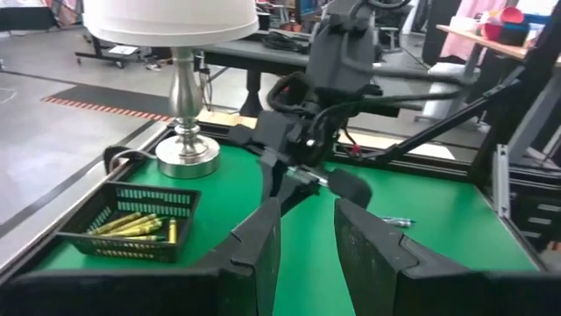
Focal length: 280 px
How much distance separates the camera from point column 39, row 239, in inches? ~15.0 in
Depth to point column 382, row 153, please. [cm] ~65.5 cm
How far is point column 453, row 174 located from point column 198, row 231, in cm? ~57.3 cm
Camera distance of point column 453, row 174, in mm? ~653 mm
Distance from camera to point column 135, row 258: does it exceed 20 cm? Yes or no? Yes
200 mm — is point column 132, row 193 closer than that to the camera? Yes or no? No
